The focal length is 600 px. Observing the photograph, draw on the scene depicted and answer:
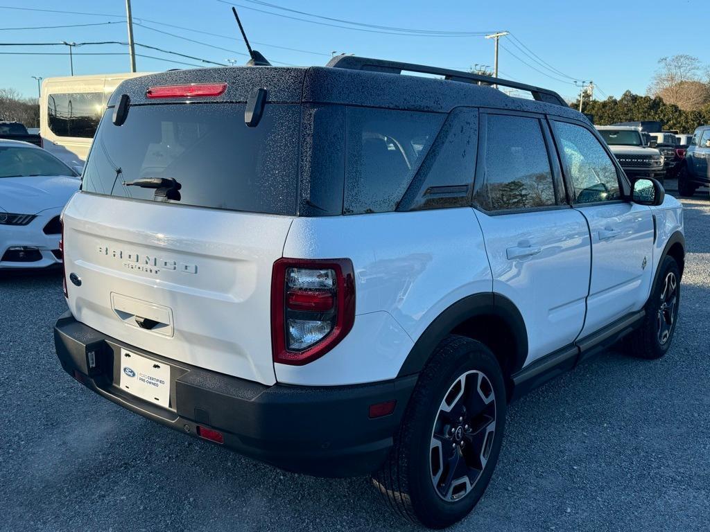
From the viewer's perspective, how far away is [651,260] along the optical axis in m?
4.14

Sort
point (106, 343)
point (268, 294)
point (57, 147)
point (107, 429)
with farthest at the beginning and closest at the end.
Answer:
point (57, 147) > point (107, 429) > point (106, 343) > point (268, 294)

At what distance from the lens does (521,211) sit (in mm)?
2889

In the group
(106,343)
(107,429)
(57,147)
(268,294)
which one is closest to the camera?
(268,294)

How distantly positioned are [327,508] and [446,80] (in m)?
1.99

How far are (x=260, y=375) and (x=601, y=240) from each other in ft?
7.34

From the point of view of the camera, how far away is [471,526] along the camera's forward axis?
2.60 metres

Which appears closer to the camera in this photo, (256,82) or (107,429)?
(256,82)

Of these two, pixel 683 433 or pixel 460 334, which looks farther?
pixel 683 433

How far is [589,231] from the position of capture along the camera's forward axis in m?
3.28

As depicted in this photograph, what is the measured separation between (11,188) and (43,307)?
1.70 m

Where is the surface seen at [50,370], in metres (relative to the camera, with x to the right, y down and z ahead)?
(-2.08, 0.72, 4.09)

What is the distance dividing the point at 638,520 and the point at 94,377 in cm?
246

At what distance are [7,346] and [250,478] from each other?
2701 millimetres

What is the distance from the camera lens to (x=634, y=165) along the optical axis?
1656 centimetres

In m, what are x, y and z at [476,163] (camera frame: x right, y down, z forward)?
(0.54, -0.46, 2.67)

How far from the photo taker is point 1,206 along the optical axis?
609 centimetres

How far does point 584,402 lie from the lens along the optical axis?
386 cm

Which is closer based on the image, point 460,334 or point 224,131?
point 224,131

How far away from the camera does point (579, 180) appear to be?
3438 mm

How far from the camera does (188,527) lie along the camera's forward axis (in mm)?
2523

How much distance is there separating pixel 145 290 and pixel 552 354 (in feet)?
6.88

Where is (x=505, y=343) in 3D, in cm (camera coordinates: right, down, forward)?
(72, 37, 286)
